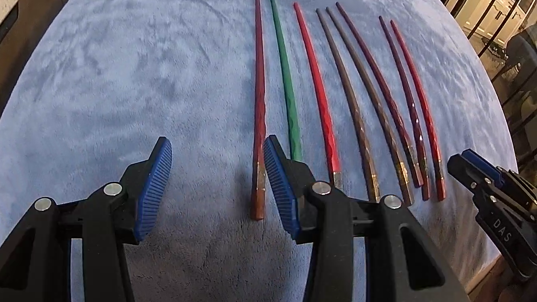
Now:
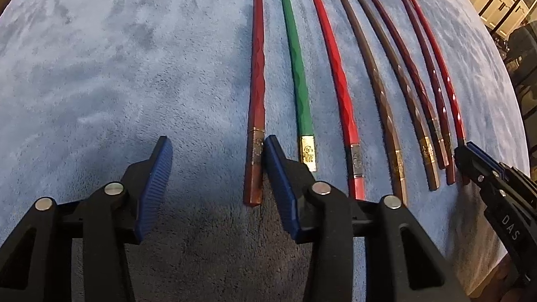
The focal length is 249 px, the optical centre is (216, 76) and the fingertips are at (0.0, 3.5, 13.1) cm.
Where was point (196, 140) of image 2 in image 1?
[214, 173]
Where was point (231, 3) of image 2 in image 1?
[238, 58]
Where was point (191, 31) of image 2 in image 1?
[206, 85]
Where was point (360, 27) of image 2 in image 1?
[346, 71]
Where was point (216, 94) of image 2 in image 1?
[228, 137]
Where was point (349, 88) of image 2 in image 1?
[334, 126]
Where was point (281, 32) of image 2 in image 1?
[279, 82]
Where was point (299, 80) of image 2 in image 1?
[293, 124]
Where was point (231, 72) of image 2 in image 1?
[239, 119]
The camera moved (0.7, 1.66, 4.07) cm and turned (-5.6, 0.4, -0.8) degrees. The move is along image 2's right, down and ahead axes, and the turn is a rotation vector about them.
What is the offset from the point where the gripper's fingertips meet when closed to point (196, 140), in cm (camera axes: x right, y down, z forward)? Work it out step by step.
Same point in image 1: (214, 173)
Lens distortion: small
With the camera's turn undone = (214, 173) rotated by (5.6, -0.4, 0.8) degrees = (211, 146)
Shift in x = 211 - 196 = 15 px
Pixels from centre = 211 - 216 = -5 px
Depth = (focal length × move right - pixels from centre × move ahead) / shift = (249 × 0.7 - (-5) × 4.07) / 15 = (174.3 - (-20.35)) / 15 = 194.65 / 15 = 13.0 cm
Right of the camera = (x - centre x) × depth / focal length = (196 - 216) × 13.0 / 249 = -1.0 cm
Down from the camera = (y - centre y) × depth / focal length = (140 - 76) × 13.0 / 249 = 3.3 cm
Offset = (right, down, depth) - fingertips = (-1.0, 3.3, 13.0) - (0.0, 3.5, 13.1) = (-1.0, -0.2, -0.1) cm
Would closing now pinch that exact spot? yes
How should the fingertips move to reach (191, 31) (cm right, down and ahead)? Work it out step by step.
Same point in image 1: (206, 85)
Lens distortion: small
With the camera's turn undone = (206, 85) rotated by (5.6, -0.4, 0.8) degrees = (204, 60)
Shift in y = 60 - 31 = 29 px
Pixels from centre = 60 - 76 = -16 px
Depth = (focal length × move down - pixels from centre × move ahead) / shift = (249 × 1.66 - (-16) × 4.07) / 29 = (413.34 - (-65.12)) / 29 = 478.46 / 29 = 16.5 cm
Right of the camera = (x - centre x) × depth / focal length = (191 - 216) × 16.5 / 249 = -1.7 cm
Down from the camera = (y - centre y) × depth / focal length = (31 - 76) × 16.5 / 249 = -3.0 cm
Offset = (right, down, depth) - fingertips = (-1.7, -3.0, 16.5) - (0.0, 3.5, 13.1) = (-1.7, -6.5, 3.4) cm
Would closing now pinch that exact spot? no
